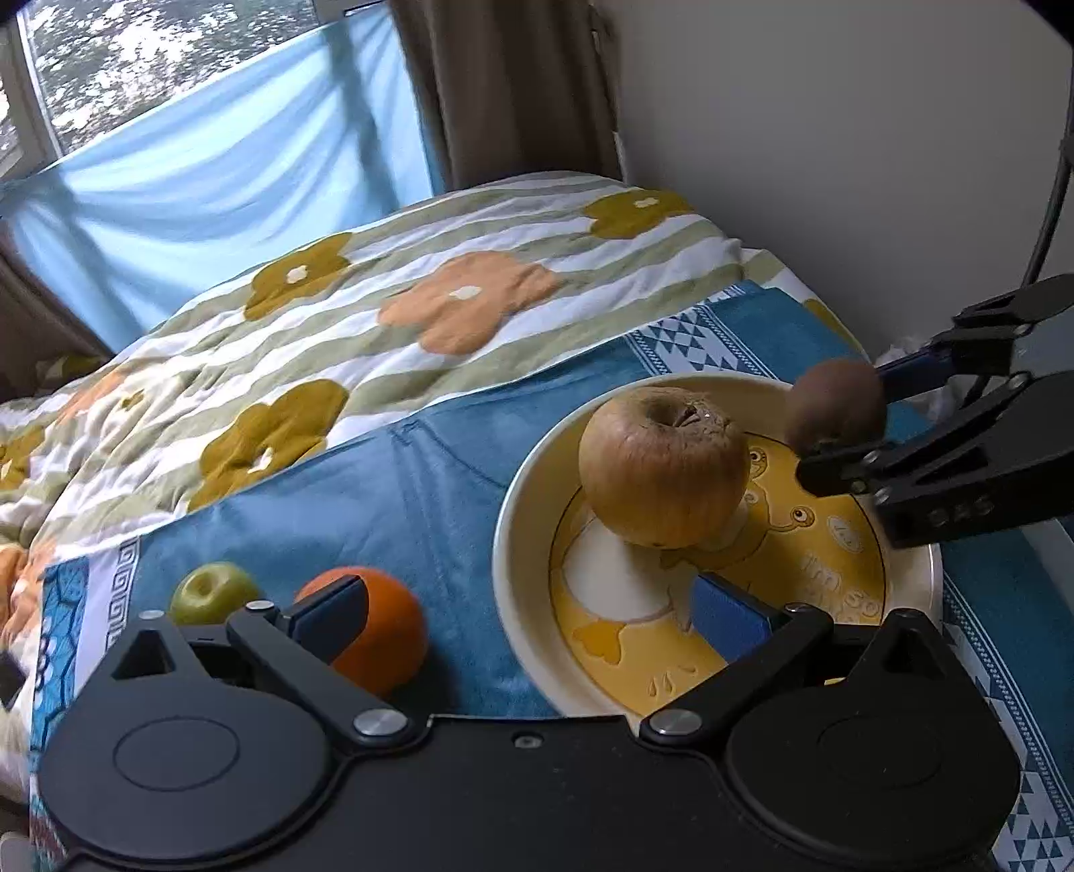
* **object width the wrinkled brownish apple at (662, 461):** 71 millimeters
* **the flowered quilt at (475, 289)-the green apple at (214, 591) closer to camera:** The green apple
